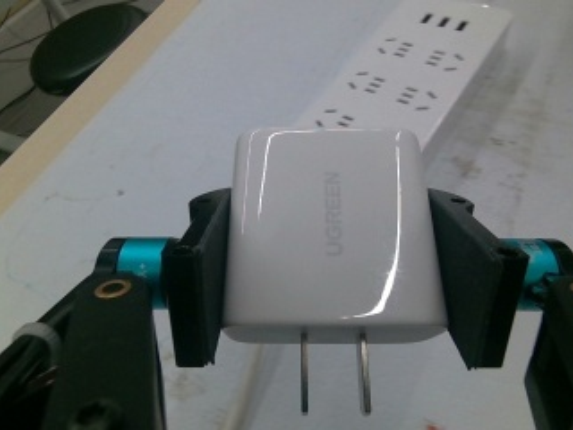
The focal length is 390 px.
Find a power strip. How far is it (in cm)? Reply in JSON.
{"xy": [403, 86], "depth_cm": 26.9}
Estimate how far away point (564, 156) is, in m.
0.250
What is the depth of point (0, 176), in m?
0.358
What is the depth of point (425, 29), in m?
0.297
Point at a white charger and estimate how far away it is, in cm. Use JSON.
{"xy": [332, 271], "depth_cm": 9.0}
